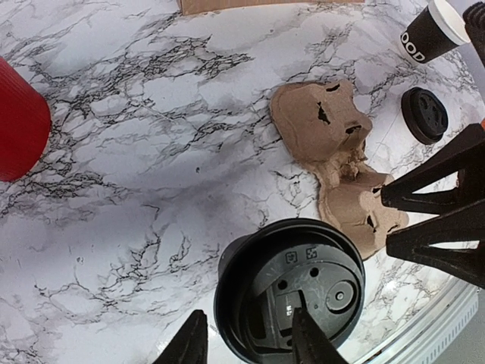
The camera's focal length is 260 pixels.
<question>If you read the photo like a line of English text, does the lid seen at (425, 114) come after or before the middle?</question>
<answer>After</answer>
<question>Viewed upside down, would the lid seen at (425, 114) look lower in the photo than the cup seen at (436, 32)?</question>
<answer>No</answer>
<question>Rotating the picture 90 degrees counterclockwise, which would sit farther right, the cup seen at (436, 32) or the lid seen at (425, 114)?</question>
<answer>The lid</answer>
